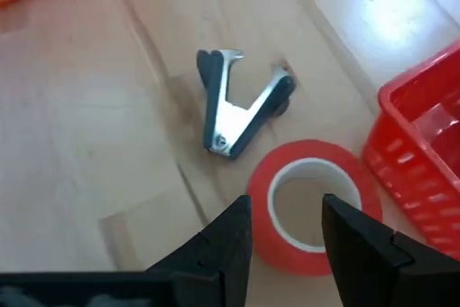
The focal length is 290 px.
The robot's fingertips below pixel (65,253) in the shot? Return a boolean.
false
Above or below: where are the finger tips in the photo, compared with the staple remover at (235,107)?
below
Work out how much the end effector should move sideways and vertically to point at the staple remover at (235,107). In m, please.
left 0.026 meters, up 0.028 meters
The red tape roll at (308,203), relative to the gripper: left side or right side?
right
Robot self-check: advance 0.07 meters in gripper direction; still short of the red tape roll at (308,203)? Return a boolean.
false
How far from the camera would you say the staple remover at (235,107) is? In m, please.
0.151 meters
